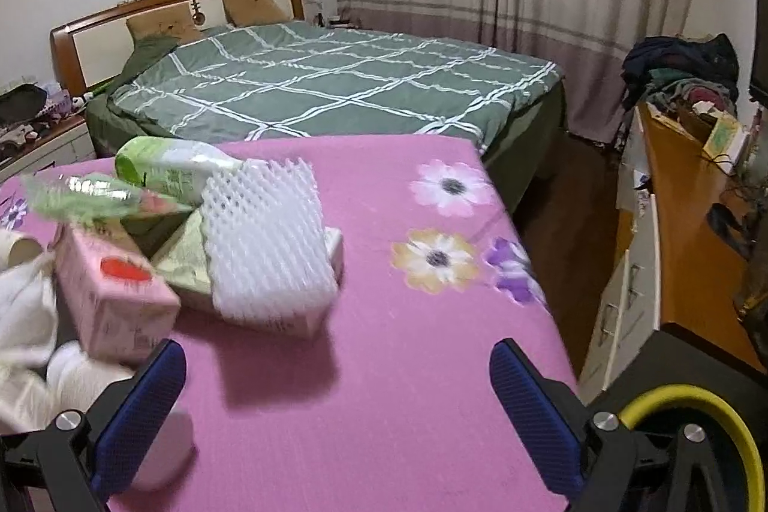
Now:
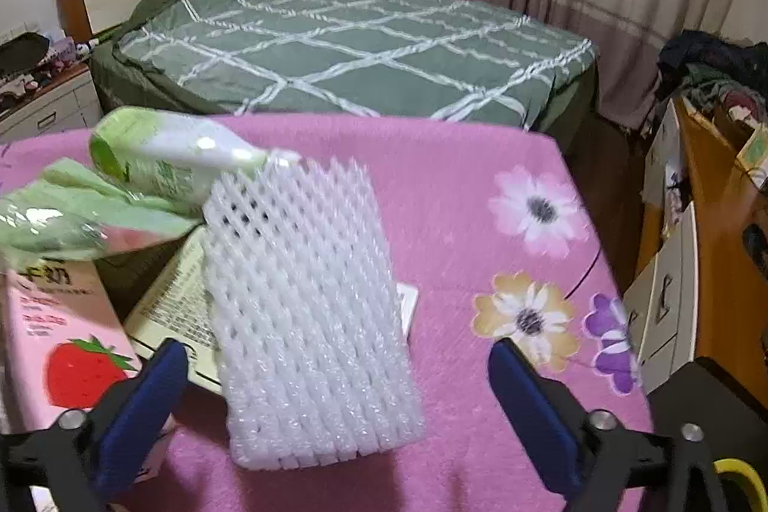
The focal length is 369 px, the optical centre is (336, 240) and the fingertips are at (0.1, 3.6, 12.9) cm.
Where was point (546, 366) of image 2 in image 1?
[451, 285]
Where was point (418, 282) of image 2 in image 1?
[344, 231]
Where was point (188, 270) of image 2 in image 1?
[190, 231]
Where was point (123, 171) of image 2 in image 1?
[141, 180]
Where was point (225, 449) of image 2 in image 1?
[209, 339]
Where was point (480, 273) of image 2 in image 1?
[398, 229]
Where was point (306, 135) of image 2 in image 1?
[270, 150]
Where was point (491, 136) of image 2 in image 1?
[416, 142]
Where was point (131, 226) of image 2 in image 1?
[157, 196]
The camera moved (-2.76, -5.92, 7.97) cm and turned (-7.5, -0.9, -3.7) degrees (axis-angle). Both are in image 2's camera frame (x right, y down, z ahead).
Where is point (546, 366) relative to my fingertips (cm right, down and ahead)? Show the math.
In image 1: (451, 285)
Lens distortion: too large to triangulate
Estimated depth ≈ 15.6 cm
Right of the camera ≈ 10.6 cm
Down from the camera ≈ 6.3 cm
From the fingertips = (right, down, depth) - fingertips = (10.6, 6.3, 15.6) - (0.1, 3.6, 12.9) = (10.5, 2.7, 2.7) cm
Would closing now pinch that exact spot? no
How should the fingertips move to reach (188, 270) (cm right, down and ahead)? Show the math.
In image 1: (190, 231)
Lens distortion: small
Corrected for the turn = (190, 231) rotated by (7.5, 0.9, 3.7) degrees = (197, 173)
Shift in y = 173 - 270 = -97 px
Pixels from centre = 173 - 240 = -67 px
Depth = (focal length · move down - pixels from centre · move ahead) / shift = (369 · (-5.92) - (-67) · 7.97) / (-97) = (-2184.48 - (-533.99)) / (-97) = -1650.49 / (-97) = 17.0 cm
Right of the camera ≈ -7.2 cm
Down from the camera ≈ 1.5 cm
From the fingertips = (right, down, depth) - fingertips = (-7.2, 1.5, 17.0) - (0.1, 3.6, 12.9) = (-7.3, -2.1, 4.1) cm
Would closing now pinch that exact spot? no
